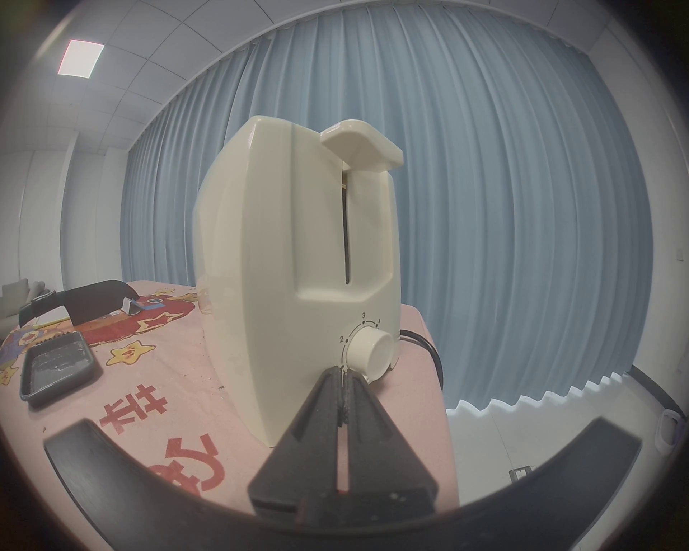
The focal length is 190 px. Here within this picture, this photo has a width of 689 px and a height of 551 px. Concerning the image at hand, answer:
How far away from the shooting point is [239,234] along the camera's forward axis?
0.065m

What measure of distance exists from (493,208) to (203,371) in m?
1.019

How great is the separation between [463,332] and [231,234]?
3.201 feet

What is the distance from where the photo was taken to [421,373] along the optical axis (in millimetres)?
135

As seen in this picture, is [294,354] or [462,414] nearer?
[294,354]

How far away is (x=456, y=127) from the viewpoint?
643 mm

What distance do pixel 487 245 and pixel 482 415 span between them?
91.7cm

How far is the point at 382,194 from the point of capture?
0.125 metres

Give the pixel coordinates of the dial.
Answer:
(369, 349)

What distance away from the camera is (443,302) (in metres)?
0.793

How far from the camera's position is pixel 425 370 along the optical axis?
0.455 feet

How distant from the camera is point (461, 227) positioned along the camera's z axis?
71.2 centimetres

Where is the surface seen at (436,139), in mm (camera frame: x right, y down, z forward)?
(416, -618, 677)

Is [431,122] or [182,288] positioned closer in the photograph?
[182,288]

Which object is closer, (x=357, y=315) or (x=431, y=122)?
(x=357, y=315)

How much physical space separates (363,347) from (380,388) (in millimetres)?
49

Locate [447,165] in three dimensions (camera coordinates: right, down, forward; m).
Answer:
(0.452, -0.487, 0.684)

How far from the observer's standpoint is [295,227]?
0.260ft
